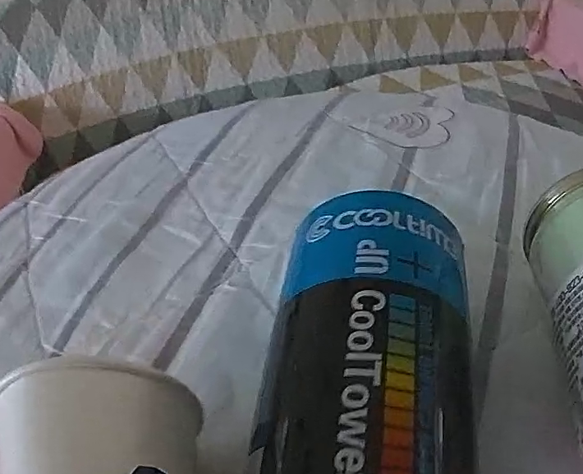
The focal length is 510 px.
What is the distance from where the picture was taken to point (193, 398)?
13.5 centimetres

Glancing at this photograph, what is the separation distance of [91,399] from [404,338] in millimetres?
81

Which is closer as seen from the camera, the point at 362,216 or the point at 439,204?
the point at 362,216

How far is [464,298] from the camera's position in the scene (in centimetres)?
15.2

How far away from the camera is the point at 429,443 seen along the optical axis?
10.2 centimetres

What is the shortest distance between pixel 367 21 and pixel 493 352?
117.4 cm

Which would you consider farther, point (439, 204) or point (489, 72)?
point (489, 72)

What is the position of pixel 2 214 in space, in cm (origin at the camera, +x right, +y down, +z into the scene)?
(-20.8, -2.4, 32.1)

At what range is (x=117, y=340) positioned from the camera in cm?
21.3

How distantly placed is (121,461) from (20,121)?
1146mm

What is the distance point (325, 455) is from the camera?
0.329 ft

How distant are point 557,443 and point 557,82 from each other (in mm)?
1248

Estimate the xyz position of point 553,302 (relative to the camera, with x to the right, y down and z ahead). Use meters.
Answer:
(0.087, 0.020, 0.153)

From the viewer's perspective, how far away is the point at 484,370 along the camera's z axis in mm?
173

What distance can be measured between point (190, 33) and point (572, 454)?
1.17 m

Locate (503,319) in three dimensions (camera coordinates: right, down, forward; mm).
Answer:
(85, 32, 190)

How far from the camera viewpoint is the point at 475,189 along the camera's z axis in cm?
25.7

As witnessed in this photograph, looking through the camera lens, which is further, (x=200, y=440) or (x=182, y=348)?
(x=182, y=348)

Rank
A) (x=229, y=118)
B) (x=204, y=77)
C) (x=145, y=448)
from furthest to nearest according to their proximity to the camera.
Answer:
(x=204, y=77) → (x=229, y=118) → (x=145, y=448)

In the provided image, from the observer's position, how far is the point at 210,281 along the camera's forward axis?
0.761ft

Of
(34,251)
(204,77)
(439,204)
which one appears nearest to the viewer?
(439,204)

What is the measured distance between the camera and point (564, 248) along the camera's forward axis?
15.4 cm

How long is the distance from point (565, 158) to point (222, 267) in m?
0.21
